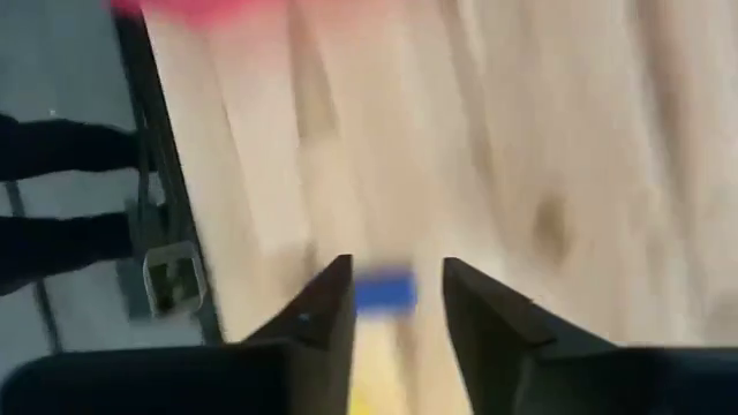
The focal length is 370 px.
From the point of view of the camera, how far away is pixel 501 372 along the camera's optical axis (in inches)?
2.78

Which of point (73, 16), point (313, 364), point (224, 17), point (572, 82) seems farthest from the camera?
point (73, 16)

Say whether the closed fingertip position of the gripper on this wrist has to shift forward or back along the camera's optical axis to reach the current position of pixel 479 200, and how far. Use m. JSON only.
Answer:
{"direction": "forward", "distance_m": 0.132}

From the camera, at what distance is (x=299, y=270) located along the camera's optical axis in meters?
0.279

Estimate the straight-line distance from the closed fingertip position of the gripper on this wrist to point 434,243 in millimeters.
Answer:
145

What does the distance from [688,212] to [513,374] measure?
0.706ft

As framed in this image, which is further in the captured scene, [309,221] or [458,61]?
[309,221]

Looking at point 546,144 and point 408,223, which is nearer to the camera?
point 546,144

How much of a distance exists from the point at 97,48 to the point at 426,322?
1608 millimetres

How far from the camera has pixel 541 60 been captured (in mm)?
224

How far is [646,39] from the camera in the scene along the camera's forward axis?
210 mm

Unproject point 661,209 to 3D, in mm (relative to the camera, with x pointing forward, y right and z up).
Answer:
(216, 167, -1)

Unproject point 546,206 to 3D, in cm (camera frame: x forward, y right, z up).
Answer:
(23.2, 10.6, 0.0)

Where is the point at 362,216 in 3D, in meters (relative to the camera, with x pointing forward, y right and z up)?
(0.262, -0.009, -0.006)

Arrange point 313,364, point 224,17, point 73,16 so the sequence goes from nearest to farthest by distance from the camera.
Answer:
point 313,364
point 224,17
point 73,16

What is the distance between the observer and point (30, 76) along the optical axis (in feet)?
4.605

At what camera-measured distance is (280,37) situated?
26.5cm

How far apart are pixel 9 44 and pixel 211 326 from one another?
1.831 metres

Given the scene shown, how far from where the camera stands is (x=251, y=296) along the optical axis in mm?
291

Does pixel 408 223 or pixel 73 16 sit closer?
pixel 408 223

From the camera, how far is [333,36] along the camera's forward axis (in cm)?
25.5

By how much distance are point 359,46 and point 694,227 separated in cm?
23.2

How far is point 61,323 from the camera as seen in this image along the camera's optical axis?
132.6cm

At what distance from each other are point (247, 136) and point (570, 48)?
223mm

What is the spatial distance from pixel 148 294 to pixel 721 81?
367 mm

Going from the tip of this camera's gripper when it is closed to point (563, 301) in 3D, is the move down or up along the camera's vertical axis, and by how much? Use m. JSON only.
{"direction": "down", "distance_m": 0.041}

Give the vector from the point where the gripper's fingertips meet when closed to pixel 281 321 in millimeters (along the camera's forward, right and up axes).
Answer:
(-42, -27, -2)
